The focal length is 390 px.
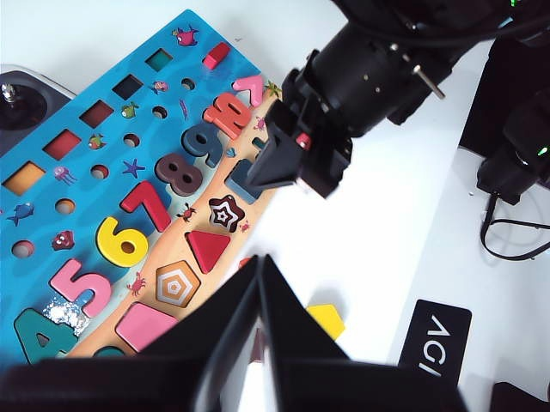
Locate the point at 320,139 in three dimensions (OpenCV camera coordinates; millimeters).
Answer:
(20, -36, 206)

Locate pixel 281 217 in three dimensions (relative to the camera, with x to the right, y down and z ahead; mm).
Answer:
(-1, 11, 398)

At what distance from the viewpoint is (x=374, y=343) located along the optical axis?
354mm

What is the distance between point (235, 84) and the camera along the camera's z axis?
1.395 ft

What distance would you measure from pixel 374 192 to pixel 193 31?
268 mm

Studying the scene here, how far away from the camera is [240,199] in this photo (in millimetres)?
383

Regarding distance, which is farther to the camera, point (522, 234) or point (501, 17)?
point (522, 234)

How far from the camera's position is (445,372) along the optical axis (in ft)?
1.357

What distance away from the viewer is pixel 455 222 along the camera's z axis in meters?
0.522

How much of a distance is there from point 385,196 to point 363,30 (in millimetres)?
284

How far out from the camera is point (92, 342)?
0.926 feet

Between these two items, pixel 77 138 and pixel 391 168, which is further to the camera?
pixel 391 168

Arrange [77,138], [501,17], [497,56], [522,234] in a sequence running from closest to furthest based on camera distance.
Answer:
[501,17]
[77,138]
[522,234]
[497,56]

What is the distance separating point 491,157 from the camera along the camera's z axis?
1.858ft

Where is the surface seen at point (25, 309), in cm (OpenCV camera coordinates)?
(-18.2, 7.3, 27.8)

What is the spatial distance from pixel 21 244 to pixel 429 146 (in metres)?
0.457

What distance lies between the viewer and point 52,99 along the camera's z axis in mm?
352

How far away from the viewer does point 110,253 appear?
0.310m

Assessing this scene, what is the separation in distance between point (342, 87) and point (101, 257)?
0.227m

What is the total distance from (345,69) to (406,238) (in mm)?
270

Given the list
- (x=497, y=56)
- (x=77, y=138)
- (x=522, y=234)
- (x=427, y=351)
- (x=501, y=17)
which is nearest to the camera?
(x=501, y=17)

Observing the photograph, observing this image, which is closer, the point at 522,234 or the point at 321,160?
the point at 321,160

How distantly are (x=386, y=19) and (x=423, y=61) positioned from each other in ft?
0.086
